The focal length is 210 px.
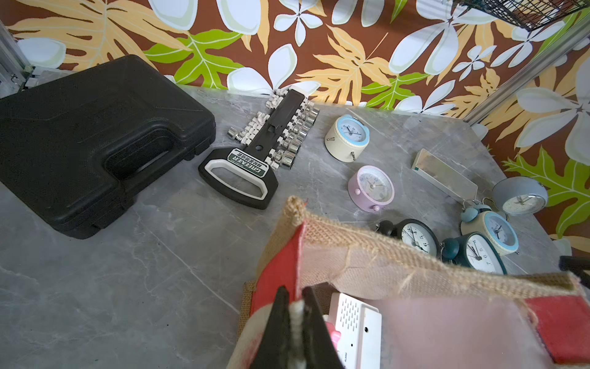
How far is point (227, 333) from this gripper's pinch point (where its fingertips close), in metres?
0.221

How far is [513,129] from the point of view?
65.7 cm

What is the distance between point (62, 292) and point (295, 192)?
1.052ft

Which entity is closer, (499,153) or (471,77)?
(471,77)

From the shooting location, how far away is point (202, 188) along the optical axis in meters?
0.338

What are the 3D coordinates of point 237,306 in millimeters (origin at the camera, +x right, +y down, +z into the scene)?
(-75, 154, 274)

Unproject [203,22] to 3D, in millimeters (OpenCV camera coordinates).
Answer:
(-165, -272, 375)

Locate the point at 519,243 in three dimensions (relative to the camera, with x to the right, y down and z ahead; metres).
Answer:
(0.546, 0.138, 0.499)

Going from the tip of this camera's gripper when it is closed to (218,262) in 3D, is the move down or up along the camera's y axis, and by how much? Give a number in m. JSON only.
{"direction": "down", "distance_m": 0.055}

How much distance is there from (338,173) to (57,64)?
573 millimetres

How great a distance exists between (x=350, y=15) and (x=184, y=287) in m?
0.526

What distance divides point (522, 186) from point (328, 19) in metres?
0.547

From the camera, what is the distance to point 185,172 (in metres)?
0.343

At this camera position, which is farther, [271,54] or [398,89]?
[398,89]

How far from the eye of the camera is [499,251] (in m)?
0.407

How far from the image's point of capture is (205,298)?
0.880 ft

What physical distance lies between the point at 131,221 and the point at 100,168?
7.7cm

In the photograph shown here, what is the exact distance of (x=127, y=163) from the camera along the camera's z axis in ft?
0.932

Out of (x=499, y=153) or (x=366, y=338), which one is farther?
(x=499, y=153)

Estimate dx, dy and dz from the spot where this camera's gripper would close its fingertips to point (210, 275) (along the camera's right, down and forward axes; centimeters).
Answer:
(-11.4, 6.9, 18.7)

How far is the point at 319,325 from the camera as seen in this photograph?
7.0cm

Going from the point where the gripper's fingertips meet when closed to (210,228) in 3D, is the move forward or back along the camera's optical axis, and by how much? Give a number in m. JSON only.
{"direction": "forward", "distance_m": 0.217}

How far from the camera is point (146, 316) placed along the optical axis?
243 mm

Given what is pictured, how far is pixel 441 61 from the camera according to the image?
539 millimetres

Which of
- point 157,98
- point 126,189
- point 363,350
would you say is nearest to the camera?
point 363,350

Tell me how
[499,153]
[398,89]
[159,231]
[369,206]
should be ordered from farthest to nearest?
[499,153]
[398,89]
[369,206]
[159,231]

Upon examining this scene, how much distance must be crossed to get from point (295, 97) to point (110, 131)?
35.2 centimetres
